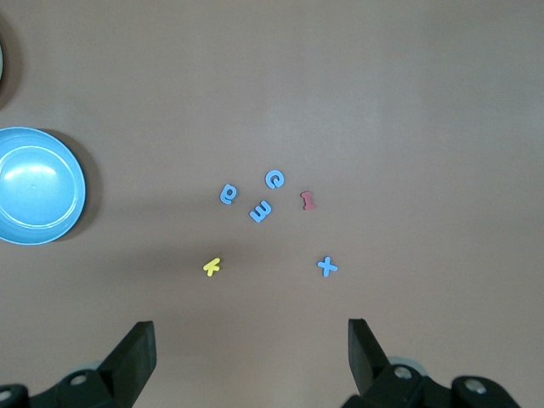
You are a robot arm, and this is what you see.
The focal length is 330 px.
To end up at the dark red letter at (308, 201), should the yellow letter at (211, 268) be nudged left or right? Right
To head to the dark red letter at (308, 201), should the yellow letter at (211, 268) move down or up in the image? Up
